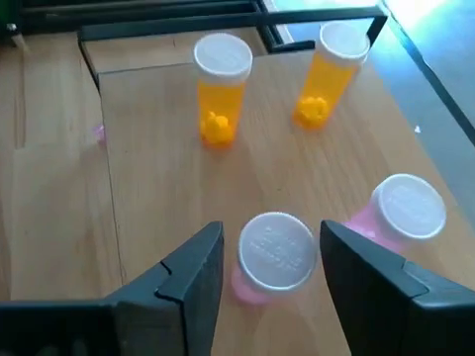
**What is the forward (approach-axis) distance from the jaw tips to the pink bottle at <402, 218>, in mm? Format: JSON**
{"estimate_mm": 9}

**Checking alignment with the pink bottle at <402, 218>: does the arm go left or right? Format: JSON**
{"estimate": "right"}

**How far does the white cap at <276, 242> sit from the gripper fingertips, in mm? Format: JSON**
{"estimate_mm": 6}

